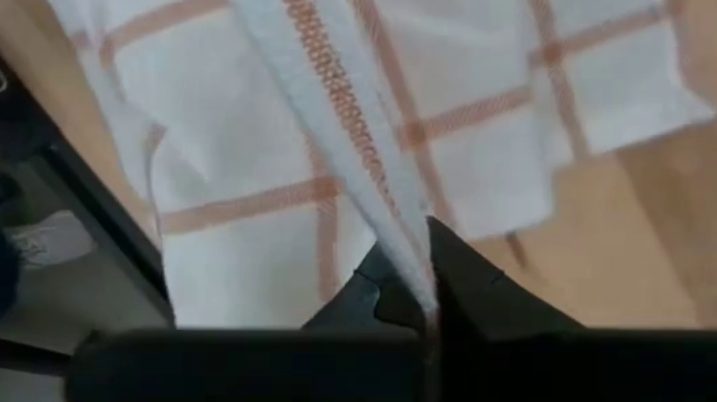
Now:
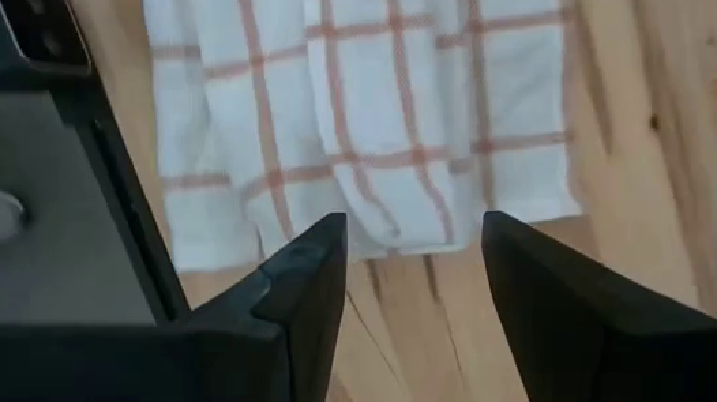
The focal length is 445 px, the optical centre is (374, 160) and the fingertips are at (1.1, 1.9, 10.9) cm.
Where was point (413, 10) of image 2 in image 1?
out of view
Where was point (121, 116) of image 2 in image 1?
[71, 132]
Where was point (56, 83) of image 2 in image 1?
out of view
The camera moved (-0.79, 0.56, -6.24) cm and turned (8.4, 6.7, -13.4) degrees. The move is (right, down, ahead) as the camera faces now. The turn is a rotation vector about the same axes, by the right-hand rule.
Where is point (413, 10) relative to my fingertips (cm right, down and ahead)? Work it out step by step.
In image 1: out of view, so can't triangulate
Estimated depth ≈ 21.3 cm
Right of the camera = (x - centre x) × depth / focal length = (413 - 374) × 21.3 / 445 = 1.9 cm
Down from the camera = (y - centre y) × depth / focal length = (10 - 160) × 21.3 / 445 = -7.2 cm
From the fingertips = (right, down, depth) - fingertips = (1.9, -7.2, 21.3) - (1.1, 1.9, 10.9) = (0.8, -9.1, 10.4) cm
If I closed now, would that point be between the fingertips? no
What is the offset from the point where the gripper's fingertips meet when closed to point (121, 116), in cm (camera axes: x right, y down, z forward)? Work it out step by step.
In image 1: (71, 132)
Lens distortion: small
Without the rotation = (71, 132) rotated by (-8.4, -6.7, 13.4) degrees = (1, 116)
Parallax in x = 1 - 121 = -120 px
Pixels from centre = 1 - 374 = -373 px
Depth = (focal length × move right - pixels from centre × move ahead) / parallax = (445 × (-0.79) - (-373) × (-6.24)) / (-120) = (-351.55 - 2327.52) / (-120) = -2679.07 / (-120) = 22.3 cm
Right of the camera = (x - centre x) × depth / focal length = (121 - 374) × 22.3 / 445 = -12.7 cm
Down from the camera = (y - centre y) × depth / focal length = (116 - 160) × 22.3 / 445 = -2.2 cm
From the fingertips = (right, down, depth) - fingertips = (-12.7, -2.2, 22.3) - (1.1, 1.9, 10.9) = (-13.8, -4.1, 11.4) cm
If I closed now, would that point be between the fingertips? no
